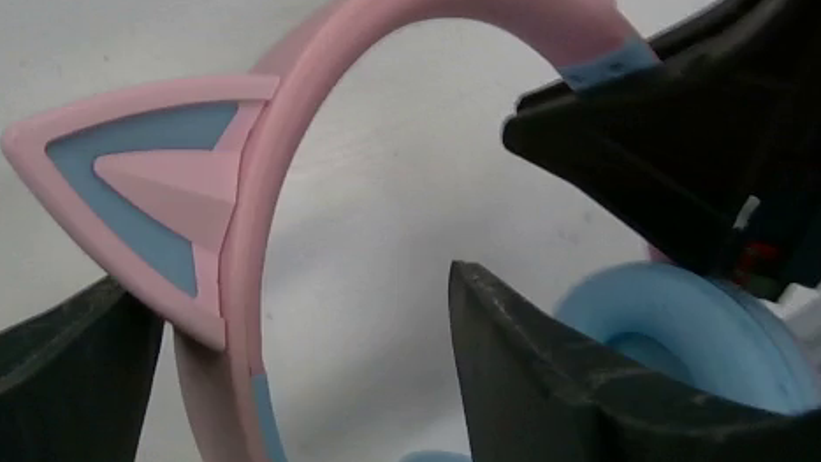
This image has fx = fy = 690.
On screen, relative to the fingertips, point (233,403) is lower.
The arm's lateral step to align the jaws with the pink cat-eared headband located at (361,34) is 1.1 centimetres right.
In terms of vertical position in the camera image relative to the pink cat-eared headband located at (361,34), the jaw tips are further down.
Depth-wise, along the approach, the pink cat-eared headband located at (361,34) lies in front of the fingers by 3.2 centimetres.
